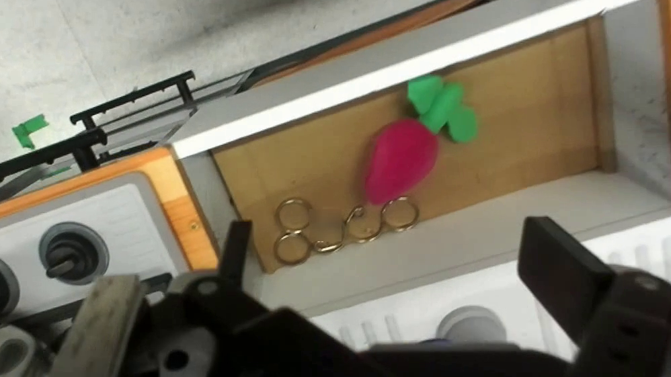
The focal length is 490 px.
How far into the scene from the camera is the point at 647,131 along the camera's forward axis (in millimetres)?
367

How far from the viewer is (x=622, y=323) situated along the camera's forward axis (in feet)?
0.326

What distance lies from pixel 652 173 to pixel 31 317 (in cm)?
46.2

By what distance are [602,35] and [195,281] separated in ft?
1.242

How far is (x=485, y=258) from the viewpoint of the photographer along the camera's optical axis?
15.13 inches

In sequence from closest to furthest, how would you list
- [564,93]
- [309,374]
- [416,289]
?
[309,374] → [416,289] → [564,93]

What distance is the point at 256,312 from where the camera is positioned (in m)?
0.100

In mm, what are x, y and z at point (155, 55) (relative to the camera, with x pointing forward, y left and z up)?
(856, 320, 237)

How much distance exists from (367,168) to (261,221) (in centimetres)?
10.8

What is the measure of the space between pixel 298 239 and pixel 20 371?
24.1cm

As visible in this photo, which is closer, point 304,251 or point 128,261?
point 128,261

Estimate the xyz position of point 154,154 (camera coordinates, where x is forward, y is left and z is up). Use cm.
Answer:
(33.4, 12.5, 2.4)

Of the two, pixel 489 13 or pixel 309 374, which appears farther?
pixel 489 13

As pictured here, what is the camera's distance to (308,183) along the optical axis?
1.448 feet

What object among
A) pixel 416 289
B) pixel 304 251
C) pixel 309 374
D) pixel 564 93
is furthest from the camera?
pixel 304 251

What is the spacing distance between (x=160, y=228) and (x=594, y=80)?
0.355 metres

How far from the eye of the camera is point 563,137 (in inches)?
17.24

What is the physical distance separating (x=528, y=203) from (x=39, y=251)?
38.4 centimetres

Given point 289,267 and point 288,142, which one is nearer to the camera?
point 288,142

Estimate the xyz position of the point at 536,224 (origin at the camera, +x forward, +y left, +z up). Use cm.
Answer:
(15.8, -6.2, -1.1)

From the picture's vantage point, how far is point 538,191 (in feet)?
1.466

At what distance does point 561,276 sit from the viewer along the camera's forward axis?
143 mm

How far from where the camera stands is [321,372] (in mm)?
82
